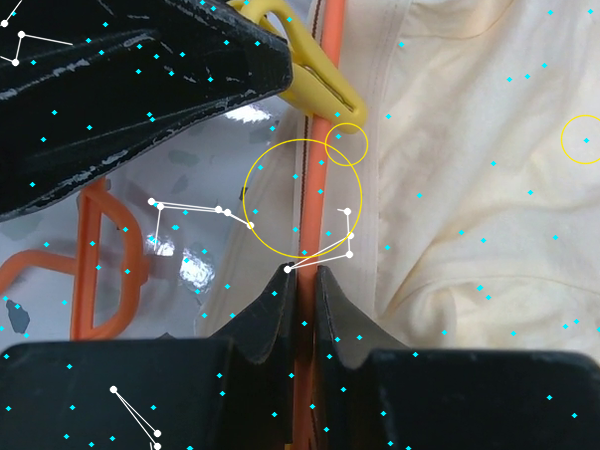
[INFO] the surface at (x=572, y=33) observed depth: 14.9 centimetres
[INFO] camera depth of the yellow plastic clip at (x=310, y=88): 11.5 centimetres
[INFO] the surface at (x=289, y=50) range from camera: 10.1 centimetres
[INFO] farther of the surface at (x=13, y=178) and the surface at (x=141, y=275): the surface at (x=141, y=275)
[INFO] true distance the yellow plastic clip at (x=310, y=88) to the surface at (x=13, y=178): 7.8 centimetres
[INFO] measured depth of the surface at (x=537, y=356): 3.3 centimetres
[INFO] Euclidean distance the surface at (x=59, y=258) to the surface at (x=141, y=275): 3.8 centimetres
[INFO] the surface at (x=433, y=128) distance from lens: 15.2 centimetres
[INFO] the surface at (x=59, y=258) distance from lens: 17.1 centimetres
